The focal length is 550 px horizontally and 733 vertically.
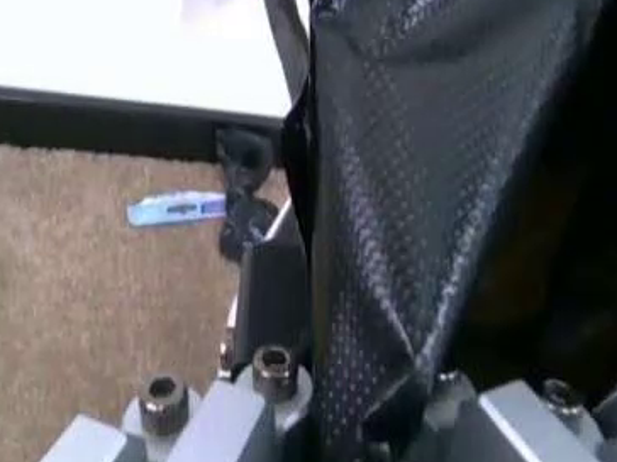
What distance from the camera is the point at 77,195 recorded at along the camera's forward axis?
0.52m

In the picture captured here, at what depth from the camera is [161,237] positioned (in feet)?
1.74

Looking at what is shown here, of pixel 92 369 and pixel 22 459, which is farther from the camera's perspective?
pixel 92 369

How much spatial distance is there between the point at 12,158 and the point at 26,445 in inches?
8.55

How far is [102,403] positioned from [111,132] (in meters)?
0.21

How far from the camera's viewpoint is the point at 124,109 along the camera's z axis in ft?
1.73

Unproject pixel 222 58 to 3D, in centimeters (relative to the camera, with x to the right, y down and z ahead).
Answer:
(-8.2, -12.5, 52.7)

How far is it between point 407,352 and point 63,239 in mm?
471

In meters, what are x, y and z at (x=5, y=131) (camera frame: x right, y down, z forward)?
(-0.286, -0.071, 0.503)

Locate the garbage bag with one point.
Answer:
(465, 77)

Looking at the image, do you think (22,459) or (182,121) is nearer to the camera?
(22,459)

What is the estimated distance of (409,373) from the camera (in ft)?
0.28

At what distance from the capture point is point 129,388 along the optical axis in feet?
1.48

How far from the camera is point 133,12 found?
1.551ft

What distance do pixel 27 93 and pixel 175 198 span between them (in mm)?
156

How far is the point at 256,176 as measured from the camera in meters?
0.59

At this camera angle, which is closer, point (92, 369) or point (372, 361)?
point (372, 361)

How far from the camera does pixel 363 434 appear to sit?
0.09m
